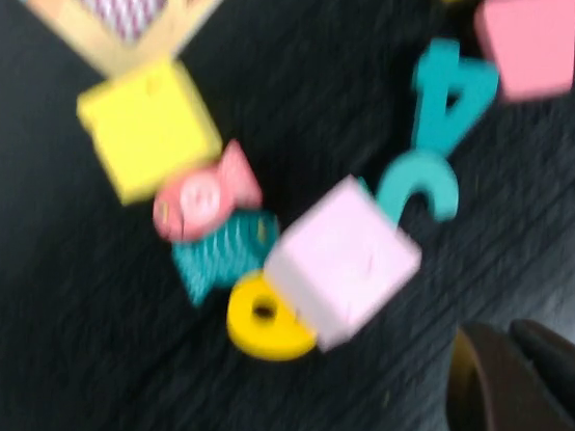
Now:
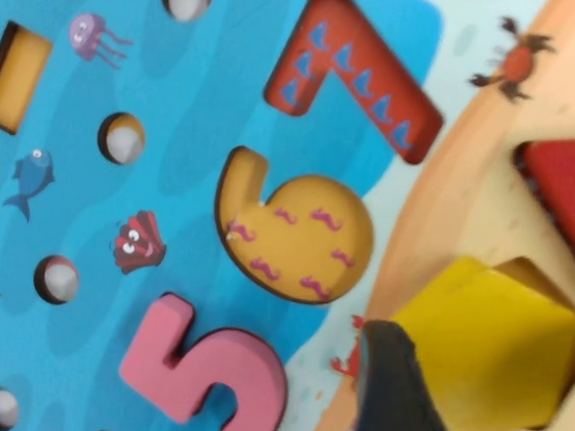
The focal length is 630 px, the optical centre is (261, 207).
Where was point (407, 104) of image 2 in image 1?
out of view
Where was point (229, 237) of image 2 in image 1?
out of view
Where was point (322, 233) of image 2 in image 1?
out of view
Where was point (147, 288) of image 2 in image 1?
out of view
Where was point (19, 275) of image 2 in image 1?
out of view
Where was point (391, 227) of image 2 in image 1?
out of view
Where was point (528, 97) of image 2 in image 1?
out of view
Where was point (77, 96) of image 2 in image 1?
out of view
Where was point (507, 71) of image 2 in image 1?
out of view
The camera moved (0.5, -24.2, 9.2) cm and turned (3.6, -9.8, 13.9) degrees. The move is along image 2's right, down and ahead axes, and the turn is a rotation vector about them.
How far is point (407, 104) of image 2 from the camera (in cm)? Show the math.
In image 1: out of view, so can't triangulate
Estimated depth ≈ 12.7 cm
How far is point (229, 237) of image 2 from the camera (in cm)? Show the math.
In image 1: out of view, so can't triangulate
Estimated depth ≈ 13.9 cm
